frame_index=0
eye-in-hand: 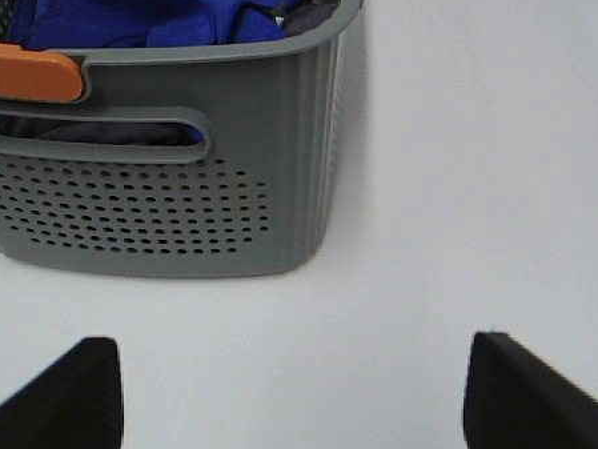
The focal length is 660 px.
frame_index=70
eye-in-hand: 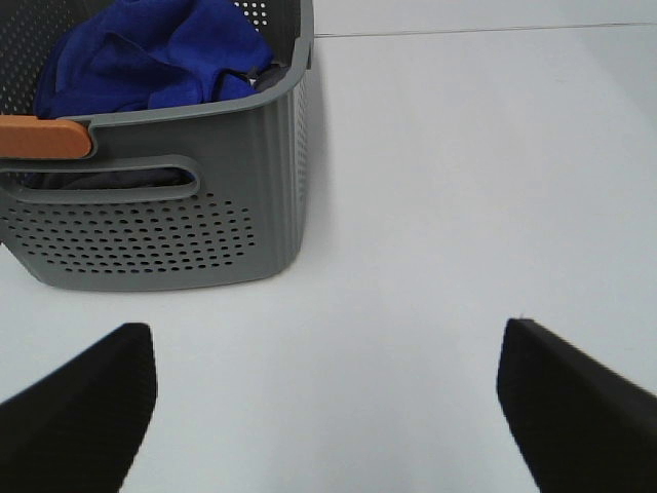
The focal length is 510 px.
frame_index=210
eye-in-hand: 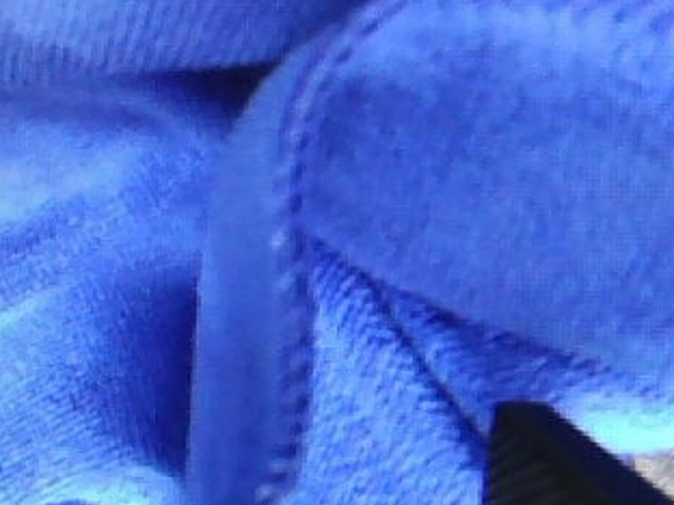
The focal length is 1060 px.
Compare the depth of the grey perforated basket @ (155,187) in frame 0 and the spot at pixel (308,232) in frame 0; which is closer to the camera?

the grey perforated basket @ (155,187) in frame 0

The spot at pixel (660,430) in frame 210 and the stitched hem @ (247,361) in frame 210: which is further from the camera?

the spot at pixel (660,430) in frame 210

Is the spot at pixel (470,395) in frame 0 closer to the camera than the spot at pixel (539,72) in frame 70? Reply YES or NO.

YES

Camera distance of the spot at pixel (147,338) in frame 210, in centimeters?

15.8 centimetres

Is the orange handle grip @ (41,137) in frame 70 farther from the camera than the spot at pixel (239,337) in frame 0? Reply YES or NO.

NO

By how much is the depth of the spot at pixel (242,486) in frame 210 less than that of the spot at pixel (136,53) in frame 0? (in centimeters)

17.9 centimetres

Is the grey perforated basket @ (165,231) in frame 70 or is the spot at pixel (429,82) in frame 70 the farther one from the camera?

the spot at pixel (429,82) in frame 70

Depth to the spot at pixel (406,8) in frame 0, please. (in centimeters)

63.6 centimetres

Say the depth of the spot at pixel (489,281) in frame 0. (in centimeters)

43.3 centimetres

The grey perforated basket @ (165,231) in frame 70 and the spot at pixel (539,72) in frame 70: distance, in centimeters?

50.4 centimetres

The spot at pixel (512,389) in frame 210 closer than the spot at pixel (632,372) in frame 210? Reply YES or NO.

NO

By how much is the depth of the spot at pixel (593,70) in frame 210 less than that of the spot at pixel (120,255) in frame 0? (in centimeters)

31.5 centimetres

